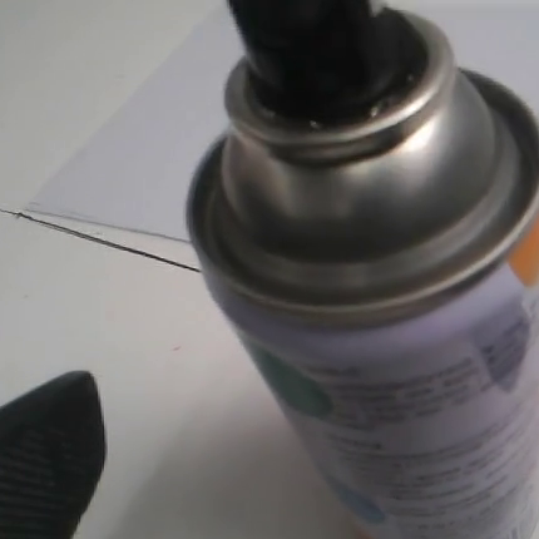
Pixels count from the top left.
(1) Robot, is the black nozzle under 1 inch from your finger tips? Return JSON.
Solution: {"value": false}
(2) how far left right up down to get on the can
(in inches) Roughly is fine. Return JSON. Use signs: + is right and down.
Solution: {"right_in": 0, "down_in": -2}
